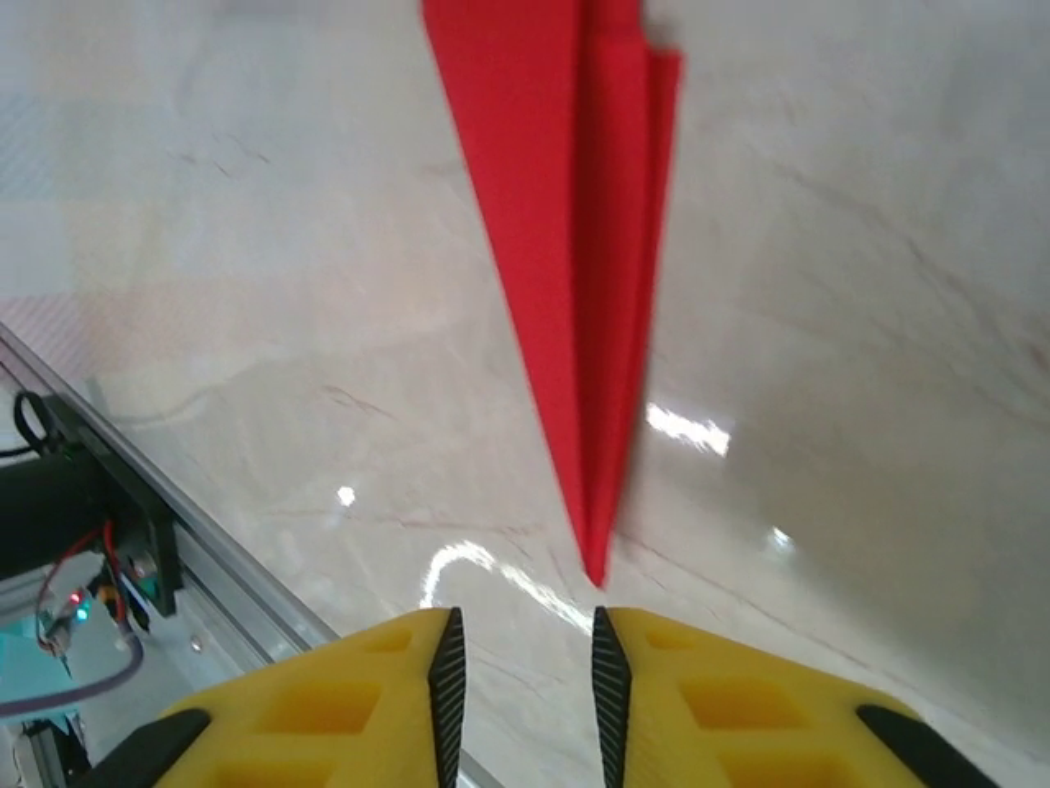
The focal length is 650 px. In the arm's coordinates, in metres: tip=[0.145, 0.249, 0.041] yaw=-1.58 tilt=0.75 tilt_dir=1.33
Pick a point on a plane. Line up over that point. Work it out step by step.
Plane: pixel (566, 245)
Where the gripper would land: (662, 541)
Error right in the picture ≈ -0.021 m
Error up in the picture ≈ 0.053 m
Picture right, in the arm's axes = (cos(yaw), sin(yaw)) = (cos(-1.58), sin(-1.58)) = (-0.009, -1.000)
Picture up, in the arm's axes = (-sin(yaw), cos(yaw)) = (1.000, -0.009)
Move = error right · picture right + error up · picture up = -0.021 · (-0.009, -1.000) + 0.053 · (1.000, -0.009) = (0.053, 0.021) m
Target = tip + move = (0.145, 0.249) + (0.053, 0.021) = (0.198, 0.270) m
Distance to move = √(0.053² + 0.021²) = 0.057 m
Lined up to begin with (within 0.02 m)? 0.057 ≥ 0.02, so no
